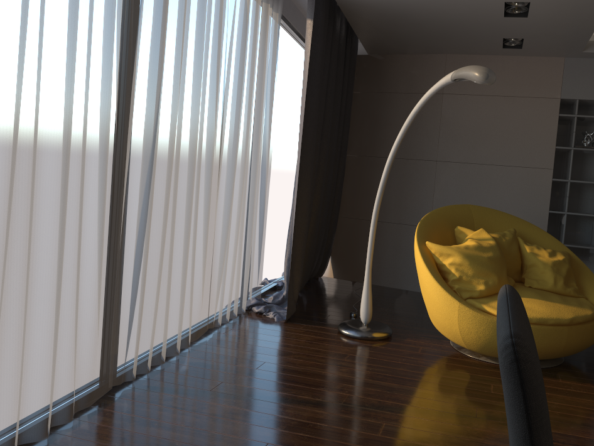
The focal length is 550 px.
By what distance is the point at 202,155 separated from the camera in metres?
3.47

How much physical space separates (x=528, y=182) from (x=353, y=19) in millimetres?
2345

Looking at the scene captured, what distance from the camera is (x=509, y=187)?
536 centimetres

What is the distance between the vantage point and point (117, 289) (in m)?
2.75

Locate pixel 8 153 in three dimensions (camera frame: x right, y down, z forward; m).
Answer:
(-0.95, -0.23, 1.95)

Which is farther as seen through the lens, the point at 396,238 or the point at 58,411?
the point at 396,238

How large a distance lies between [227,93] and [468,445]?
101 inches

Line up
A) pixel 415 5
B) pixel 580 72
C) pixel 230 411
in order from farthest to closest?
1. pixel 580 72
2. pixel 415 5
3. pixel 230 411

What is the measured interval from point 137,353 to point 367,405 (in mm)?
1190

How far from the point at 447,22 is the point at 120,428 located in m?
3.81

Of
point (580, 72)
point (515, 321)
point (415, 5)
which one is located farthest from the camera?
point (580, 72)

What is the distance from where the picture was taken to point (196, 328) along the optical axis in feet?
11.9

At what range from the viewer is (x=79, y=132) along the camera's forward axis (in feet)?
7.63

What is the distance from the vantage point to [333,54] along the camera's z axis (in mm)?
4889

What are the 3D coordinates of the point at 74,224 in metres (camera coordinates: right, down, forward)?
(-0.89, 0.00, 2.36)

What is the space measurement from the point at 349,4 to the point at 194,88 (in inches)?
70.0

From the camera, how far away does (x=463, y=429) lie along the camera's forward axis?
2.53 m

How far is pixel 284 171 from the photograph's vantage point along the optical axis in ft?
17.8

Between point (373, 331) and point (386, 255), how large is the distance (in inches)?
82.8

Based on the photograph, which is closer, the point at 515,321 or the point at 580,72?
the point at 515,321

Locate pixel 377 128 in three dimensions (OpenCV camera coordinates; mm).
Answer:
(869, -1027, 5923)

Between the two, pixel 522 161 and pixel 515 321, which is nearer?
pixel 515 321

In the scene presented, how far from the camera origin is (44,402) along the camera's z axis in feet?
7.46
